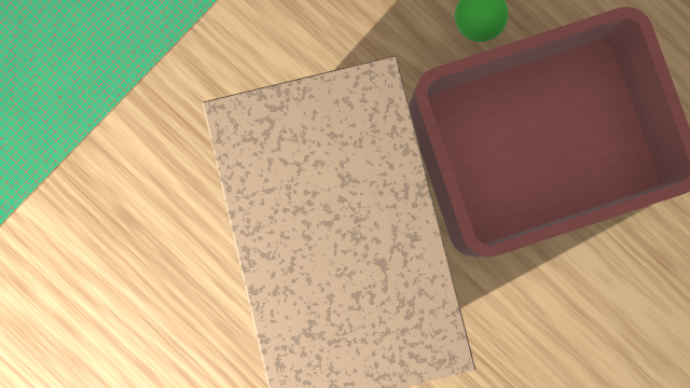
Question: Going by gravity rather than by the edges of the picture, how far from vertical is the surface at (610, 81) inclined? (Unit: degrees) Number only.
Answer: 90

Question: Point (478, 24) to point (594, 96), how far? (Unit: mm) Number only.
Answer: 107

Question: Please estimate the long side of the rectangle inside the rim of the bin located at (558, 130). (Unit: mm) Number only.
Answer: 154

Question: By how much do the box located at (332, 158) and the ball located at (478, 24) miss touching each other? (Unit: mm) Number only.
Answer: 93

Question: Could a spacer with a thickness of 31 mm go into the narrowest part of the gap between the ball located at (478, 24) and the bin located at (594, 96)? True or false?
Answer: False.

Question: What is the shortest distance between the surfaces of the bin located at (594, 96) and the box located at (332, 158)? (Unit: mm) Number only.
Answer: 25

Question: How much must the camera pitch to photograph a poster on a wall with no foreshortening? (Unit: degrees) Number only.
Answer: 86

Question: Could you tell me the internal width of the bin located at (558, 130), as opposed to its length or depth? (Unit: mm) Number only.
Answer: 119

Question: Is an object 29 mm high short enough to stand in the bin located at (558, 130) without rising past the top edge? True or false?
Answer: True.

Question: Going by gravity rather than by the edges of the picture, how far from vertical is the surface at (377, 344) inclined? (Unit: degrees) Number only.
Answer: 90

